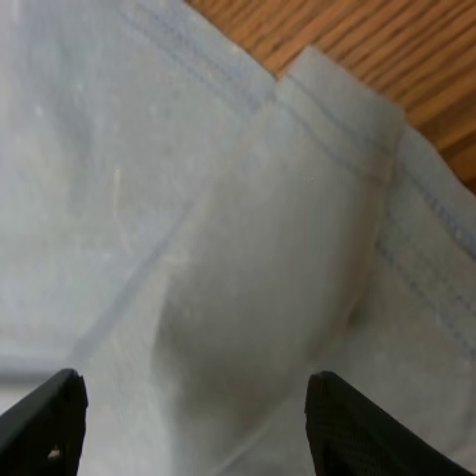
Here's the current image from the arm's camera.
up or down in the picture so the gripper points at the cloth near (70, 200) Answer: Up.
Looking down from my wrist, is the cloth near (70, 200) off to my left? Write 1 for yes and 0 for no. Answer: 1
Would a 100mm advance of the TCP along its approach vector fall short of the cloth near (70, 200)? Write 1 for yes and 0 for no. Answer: 0
